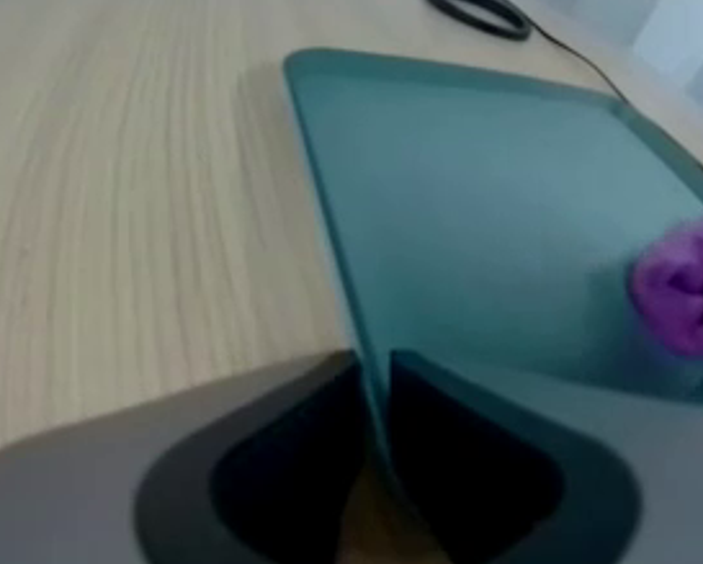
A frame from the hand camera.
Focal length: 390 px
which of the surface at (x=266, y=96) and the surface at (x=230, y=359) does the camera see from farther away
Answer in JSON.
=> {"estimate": "surface at (x=266, y=96)"}
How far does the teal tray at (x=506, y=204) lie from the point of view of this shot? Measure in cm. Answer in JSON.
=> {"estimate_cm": 19}
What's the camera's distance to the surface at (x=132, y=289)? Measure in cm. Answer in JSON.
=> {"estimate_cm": 12}
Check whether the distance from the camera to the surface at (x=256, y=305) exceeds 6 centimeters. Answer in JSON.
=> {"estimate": true}
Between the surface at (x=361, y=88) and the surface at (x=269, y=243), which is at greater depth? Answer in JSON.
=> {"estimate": "surface at (x=361, y=88)"}
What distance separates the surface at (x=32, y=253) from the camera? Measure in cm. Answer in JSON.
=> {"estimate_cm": 11}
